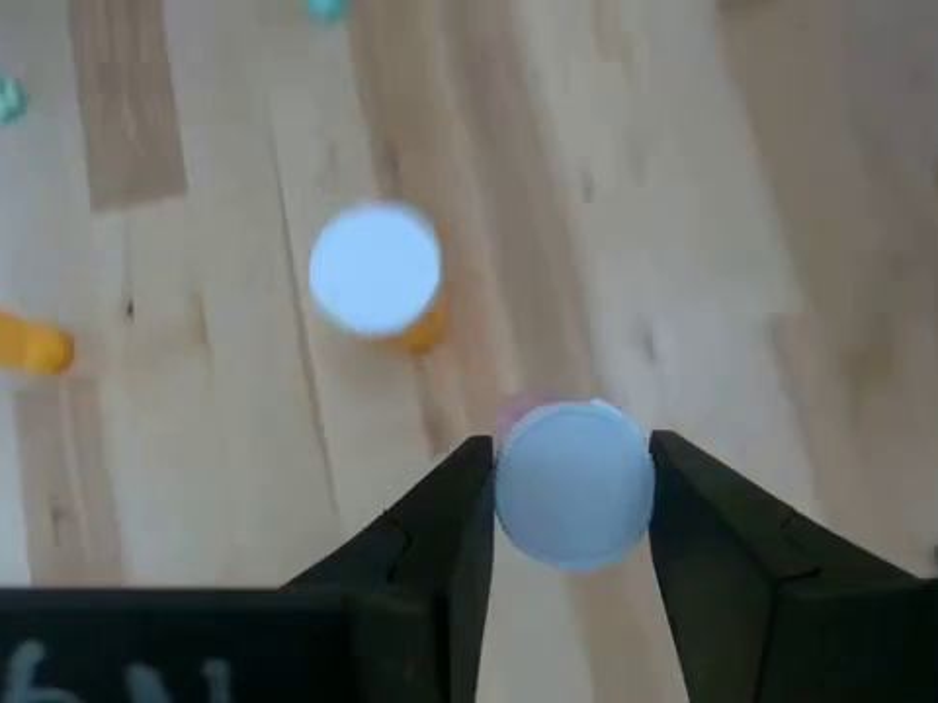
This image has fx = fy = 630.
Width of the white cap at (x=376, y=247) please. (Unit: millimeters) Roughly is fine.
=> 45
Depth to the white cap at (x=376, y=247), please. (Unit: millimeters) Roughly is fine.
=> 216
